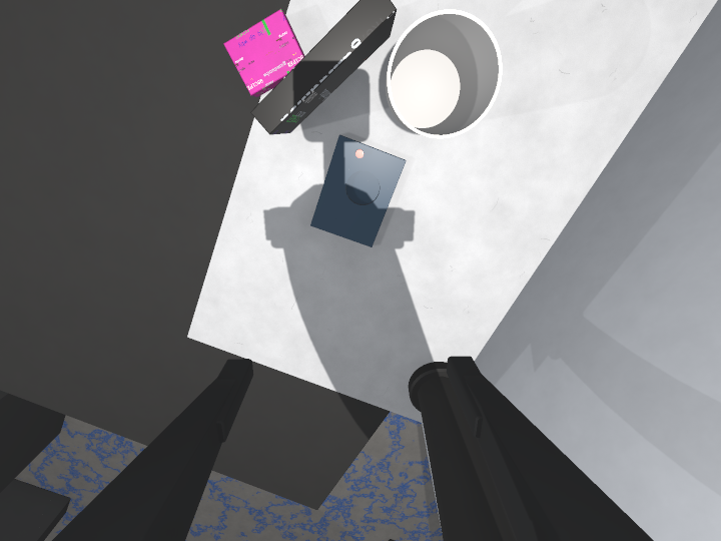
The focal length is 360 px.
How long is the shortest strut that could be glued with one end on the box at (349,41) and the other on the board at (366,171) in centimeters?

4

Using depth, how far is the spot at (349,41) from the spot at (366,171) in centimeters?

15

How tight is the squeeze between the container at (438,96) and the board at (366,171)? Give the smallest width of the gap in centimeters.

3

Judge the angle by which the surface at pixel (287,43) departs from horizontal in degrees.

0

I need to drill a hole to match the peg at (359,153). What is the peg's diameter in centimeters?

1

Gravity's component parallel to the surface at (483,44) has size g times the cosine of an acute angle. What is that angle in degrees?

1

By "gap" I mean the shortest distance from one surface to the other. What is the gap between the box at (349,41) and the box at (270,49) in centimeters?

1

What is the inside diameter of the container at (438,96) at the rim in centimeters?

9

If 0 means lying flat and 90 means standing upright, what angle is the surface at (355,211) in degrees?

0

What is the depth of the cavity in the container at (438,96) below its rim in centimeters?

11

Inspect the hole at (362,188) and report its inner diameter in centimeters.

4

